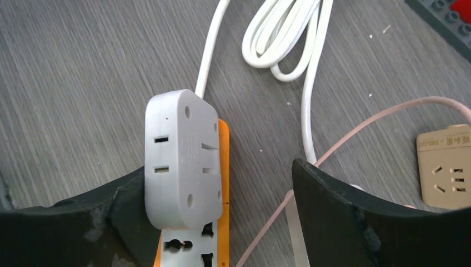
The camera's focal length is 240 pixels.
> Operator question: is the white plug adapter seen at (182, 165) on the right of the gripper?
nope
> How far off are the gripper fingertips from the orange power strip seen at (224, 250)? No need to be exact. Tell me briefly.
58 millimeters away.
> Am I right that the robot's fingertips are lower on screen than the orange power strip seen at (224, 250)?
Nope.
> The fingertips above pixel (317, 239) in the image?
Yep.
